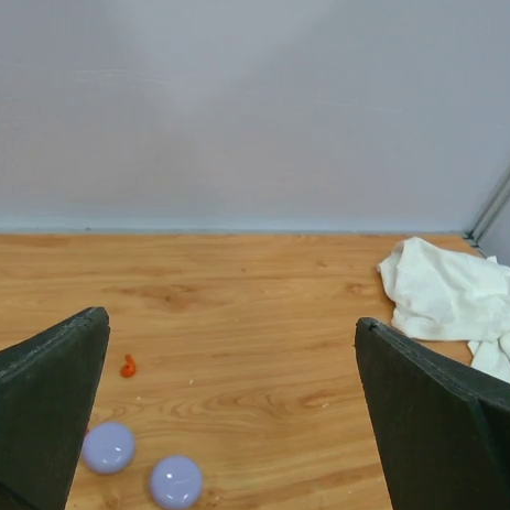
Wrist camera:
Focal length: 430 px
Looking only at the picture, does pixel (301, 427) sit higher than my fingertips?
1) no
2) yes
1
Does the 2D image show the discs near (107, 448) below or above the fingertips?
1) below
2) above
1
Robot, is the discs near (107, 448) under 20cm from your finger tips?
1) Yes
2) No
2
